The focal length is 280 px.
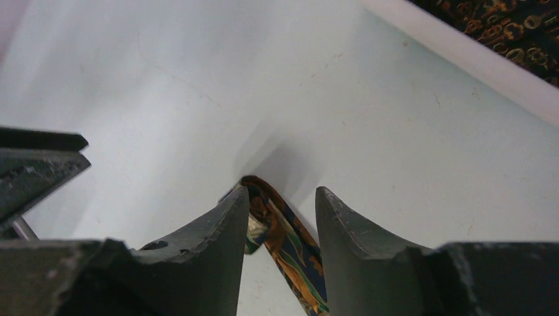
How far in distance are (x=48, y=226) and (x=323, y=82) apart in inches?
16.71

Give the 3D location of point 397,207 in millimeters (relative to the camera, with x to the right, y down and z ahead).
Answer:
(99, 42, 244)

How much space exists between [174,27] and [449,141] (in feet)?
1.055

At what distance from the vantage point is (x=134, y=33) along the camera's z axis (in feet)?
1.179

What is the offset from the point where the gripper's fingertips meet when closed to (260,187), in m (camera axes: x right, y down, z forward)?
(-0.021, 0.011, 0.128)

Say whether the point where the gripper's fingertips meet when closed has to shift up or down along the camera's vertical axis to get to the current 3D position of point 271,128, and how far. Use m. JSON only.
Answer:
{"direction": "up", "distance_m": 0.049}

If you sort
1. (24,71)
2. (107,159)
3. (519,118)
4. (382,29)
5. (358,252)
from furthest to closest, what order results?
1. (24,71)
2. (107,159)
3. (382,29)
4. (519,118)
5. (358,252)

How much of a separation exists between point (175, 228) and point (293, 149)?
165 millimetres

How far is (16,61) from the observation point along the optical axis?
441 millimetres

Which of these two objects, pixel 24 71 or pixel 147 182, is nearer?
pixel 147 182

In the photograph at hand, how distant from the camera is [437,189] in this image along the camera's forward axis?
234mm

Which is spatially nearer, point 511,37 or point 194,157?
point 511,37

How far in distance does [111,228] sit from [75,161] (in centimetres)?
19.3

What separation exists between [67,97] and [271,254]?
0.365 meters

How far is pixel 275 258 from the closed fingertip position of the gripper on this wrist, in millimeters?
139

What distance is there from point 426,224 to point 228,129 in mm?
209

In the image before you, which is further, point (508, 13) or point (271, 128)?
point (271, 128)

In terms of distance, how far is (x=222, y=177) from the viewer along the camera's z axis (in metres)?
0.304

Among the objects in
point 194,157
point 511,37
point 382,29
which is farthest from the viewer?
point 194,157

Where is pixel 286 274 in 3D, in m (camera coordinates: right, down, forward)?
(0.004, 0.108, 0.263)

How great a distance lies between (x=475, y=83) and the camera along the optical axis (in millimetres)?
228

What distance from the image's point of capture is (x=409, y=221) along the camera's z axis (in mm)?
240

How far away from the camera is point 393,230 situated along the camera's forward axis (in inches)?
9.59

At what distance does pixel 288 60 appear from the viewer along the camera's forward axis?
0.936 feet

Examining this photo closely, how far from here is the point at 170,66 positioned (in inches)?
13.25

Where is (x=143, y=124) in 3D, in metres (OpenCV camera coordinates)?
(-0.170, -0.041, 0.346)

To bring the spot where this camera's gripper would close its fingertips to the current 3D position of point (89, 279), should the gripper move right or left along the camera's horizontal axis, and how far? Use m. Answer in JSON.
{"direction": "left", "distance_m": 0.023}
